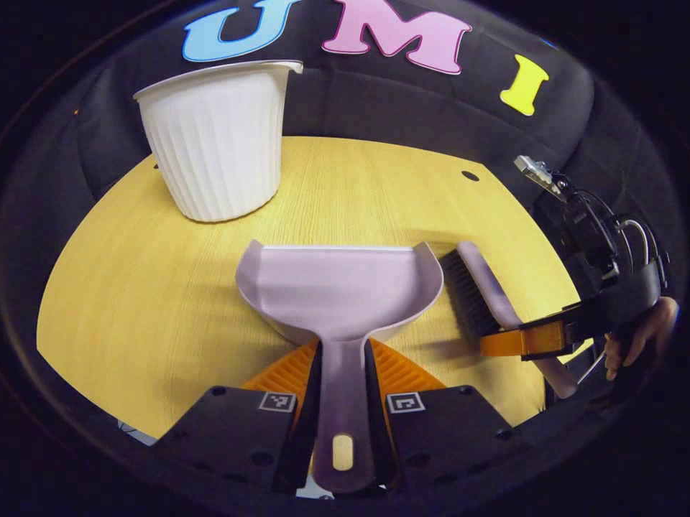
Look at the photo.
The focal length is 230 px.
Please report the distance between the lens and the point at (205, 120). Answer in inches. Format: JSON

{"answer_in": 5.3}

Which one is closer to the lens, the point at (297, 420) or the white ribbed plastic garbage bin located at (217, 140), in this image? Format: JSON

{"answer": "point at (297, 420)"}

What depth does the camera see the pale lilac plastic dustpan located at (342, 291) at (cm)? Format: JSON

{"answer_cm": 20.0}

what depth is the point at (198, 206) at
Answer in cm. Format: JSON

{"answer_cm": 21.7}

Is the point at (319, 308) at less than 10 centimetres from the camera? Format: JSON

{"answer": false}

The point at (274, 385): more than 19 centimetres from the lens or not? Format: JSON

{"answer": false}

